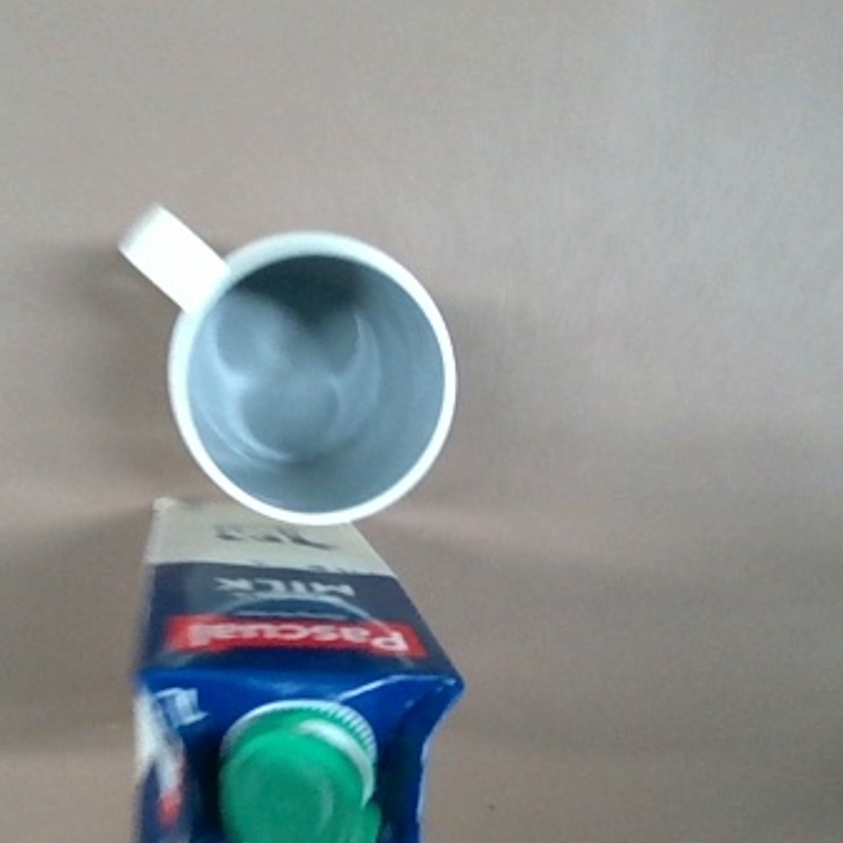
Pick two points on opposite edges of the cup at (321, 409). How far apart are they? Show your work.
Actual size ≈ 8.3 cm
Opposite edges: (267, 238), (356, 519)
Apparent size = √((356 - 267)² + (519 - 238)²) = 295 px
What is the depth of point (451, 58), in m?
0.35
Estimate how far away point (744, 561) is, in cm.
40.7
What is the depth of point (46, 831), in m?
0.40
